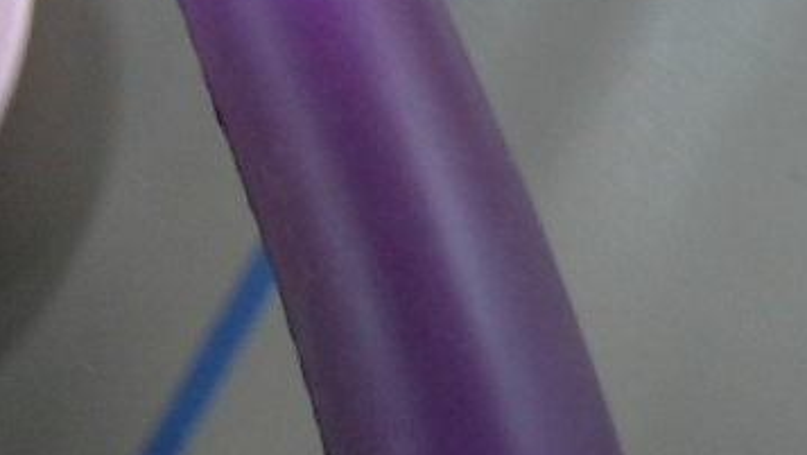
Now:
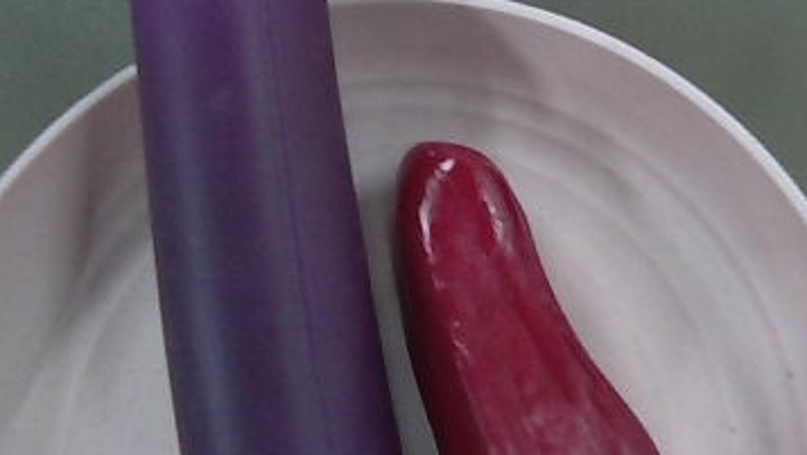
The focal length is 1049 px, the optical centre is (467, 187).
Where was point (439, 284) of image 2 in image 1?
out of view
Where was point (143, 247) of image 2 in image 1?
out of view
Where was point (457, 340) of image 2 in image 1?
out of view
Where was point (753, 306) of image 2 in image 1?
out of view
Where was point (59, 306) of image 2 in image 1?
out of view
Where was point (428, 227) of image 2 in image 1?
out of view
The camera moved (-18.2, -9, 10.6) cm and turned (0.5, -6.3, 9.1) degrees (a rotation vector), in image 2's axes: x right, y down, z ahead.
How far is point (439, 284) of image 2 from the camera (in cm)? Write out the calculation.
In image 1: out of view, so can't triangulate
Depth by eye ≈ 20.1 cm
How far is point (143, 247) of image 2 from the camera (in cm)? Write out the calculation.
In image 1: out of view, so can't triangulate
Depth by eye ≈ 23.7 cm
